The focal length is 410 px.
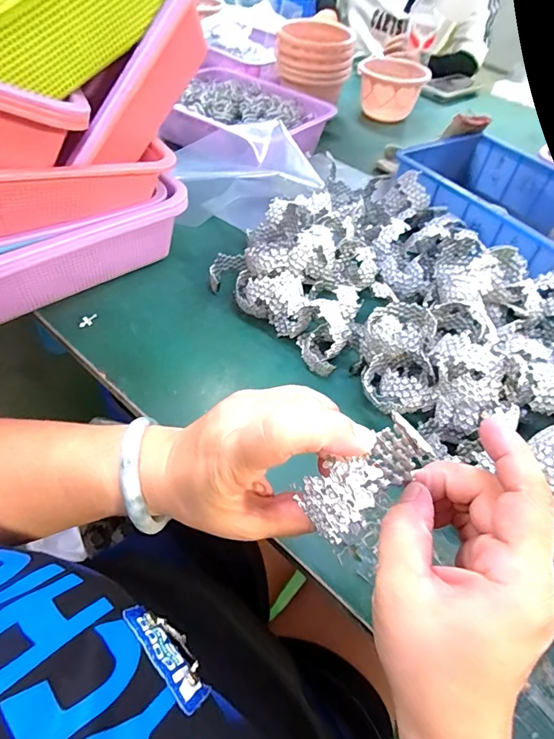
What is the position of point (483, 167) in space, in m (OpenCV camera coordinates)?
(0.349, -0.342, 0.699)

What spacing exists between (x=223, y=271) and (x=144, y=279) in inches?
3.80

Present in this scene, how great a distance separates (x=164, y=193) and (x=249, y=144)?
0.21 m

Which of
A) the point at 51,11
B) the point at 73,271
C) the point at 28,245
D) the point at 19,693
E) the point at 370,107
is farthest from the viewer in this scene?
the point at 370,107

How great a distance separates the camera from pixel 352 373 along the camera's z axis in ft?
1.42

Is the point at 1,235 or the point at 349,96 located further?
the point at 349,96

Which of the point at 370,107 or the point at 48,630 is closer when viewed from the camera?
the point at 48,630

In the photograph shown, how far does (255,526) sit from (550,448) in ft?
0.79

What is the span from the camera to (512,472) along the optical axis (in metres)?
0.17

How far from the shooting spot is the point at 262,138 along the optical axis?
2.014 ft

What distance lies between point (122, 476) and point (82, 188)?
1.003 feet

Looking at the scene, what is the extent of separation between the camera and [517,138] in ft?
3.12

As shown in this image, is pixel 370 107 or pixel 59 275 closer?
pixel 59 275

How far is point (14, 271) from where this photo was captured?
1.255 feet

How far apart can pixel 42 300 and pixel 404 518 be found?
1.394ft

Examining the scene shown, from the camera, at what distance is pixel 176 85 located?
432 millimetres

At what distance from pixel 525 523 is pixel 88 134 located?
1.454 feet

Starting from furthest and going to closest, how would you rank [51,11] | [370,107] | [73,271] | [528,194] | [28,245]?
[370,107] → [528,194] → [73,271] → [28,245] → [51,11]

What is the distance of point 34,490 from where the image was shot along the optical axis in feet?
0.79

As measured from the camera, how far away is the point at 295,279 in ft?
1.49

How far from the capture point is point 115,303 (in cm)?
47.4

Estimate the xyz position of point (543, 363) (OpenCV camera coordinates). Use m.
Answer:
(0.245, -0.006, 0.382)

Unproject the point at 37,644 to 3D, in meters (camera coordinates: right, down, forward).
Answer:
(-0.094, 0.108, 0.162)
